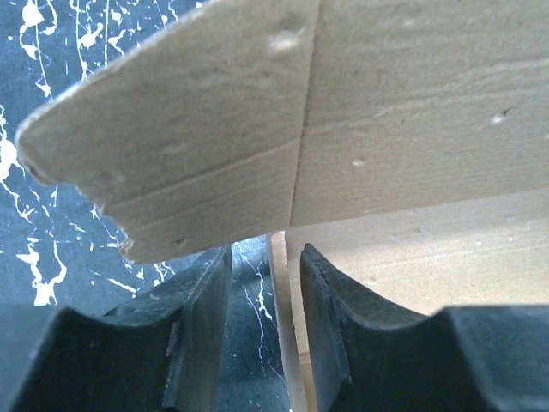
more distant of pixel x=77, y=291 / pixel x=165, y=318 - pixel x=77, y=291
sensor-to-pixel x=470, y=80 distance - 7.0 cm
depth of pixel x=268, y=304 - 20.0 cm
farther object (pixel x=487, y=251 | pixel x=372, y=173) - pixel x=487, y=251
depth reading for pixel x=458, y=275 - 18.3 cm
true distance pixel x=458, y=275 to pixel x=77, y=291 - 22.1 cm
